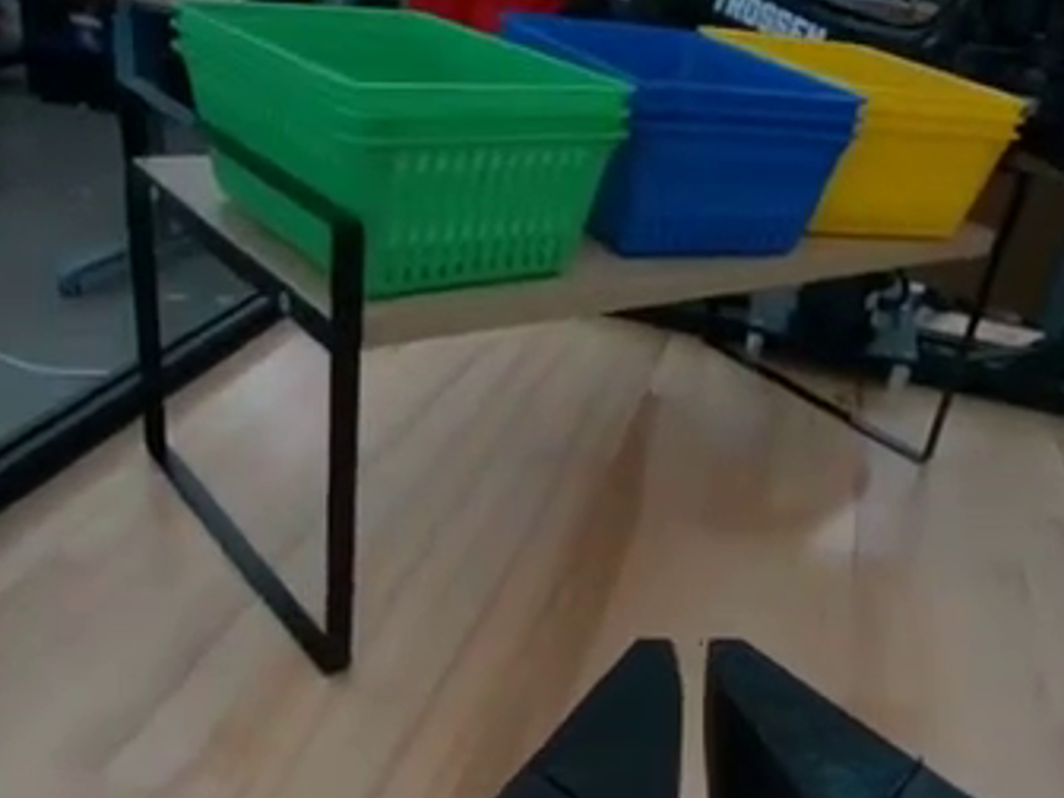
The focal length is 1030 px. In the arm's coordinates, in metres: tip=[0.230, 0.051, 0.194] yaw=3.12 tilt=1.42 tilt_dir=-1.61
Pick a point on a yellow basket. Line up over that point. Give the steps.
Yellow basket: at (935, 131)
Spot straight below the gripper: below the image
Offset right in the image ≈ 0.139 m
Offset up in the image ≈ 0.417 m
Image right, in the arm's axes = (cos(yaw), sin(yaw)) = (cos(3.12), sin(3.12)) = (-1.000, 0.022)
Image up, in the arm's axes = (-sin(yaw), cos(yaw)) = (-0.022, -1.000)
Move = offset right × image right + offset up × image up = 0.139 × (-1.000, 0.022) + 0.417 × (-0.022, -1.000) = (-0.148, -0.414) m
Goal = tip + move = (0.230, 0.051) + (-0.148, -0.414) = (0.082, -0.363) m
Distance to move = √((-0.148)² + (-0.414)²) = 0.440 m
Lined up already (within 0.02 m)? 0.440 ≥ 0.02, so no
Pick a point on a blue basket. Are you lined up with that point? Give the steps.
Blue basket: at (717, 175)
Spot straight below the gripper: below the image
Offset right in the image ≈ 0.033 m
Offset up in the image ≈ 0.339 m
Image right, in the arm's axes = (cos(yaw), sin(yaw)) = (cos(3.12), sin(3.12)) = (-1.000, 0.022)
Image up, in the arm's axes = (-sin(yaw), cos(yaw)) = (-0.022, -1.000)
Move = offset right × image right + offset up × image up = 0.033 × (-1.000, 0.022) + 0.339 × (-0.022, -1.000) = (-0.040, -0.338) m
Goal = tip + move = (0.230, 0.051) + (-0.040, -0.338) = (0.190, -0.287) m
Distance to move = √((-0.040)² + (-0.338)²) = 0.340 m
Lined up (within 0.02 m)? 0.340 ≥ 0.02, so no
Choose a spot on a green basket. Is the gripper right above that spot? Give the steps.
Green basket: at (444, 128)
Spot straight below the gripper: below the image
Offset right in the image ≈ -0.065 m
Offset up in the image ≈ 0.252 m
Image right, in the arm's axes = (cos(yaw), sin(yaw)) = (cos(3.12), sin(3.12)) = (-1.000, 0.022)
Image up, in the arm's axes = (-sin(yaw), cos(yaw)) = (-0.022, -1.000)
Move = offset right × image right + offset up × image up = -0.065 × (-1.000, 0.022) + 0.252 × (-0.022, -1.000) = (0.059, -0.253) m
Goal = tip + move = (0.230, 0.051) + (0.059, -0.253) = (0.289, -0.202) m
Distance to move = √(0.059² + (-0.253)²) = 0.260 m
Lined up (within 0.02 m)? 0.260 ≥ 0.02, so no
